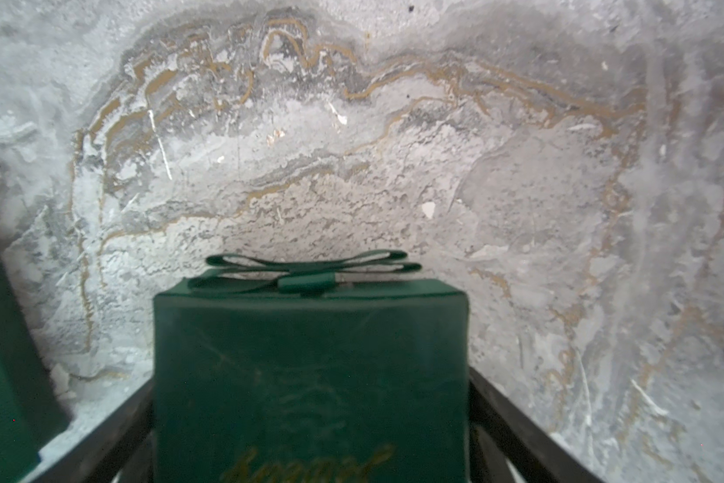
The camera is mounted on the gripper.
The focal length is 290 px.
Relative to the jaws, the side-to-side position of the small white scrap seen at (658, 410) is five inches right.
